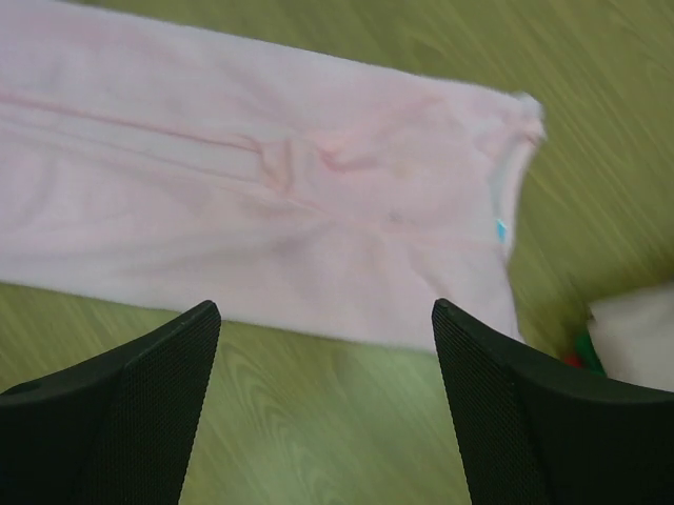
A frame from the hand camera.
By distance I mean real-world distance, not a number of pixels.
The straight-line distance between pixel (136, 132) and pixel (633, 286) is 17.3 inches.
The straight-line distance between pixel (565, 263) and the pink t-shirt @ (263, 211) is 10.2 inches.
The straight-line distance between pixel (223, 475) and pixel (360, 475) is 4.2 inches.
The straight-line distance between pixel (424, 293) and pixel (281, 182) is 5.8 inches.
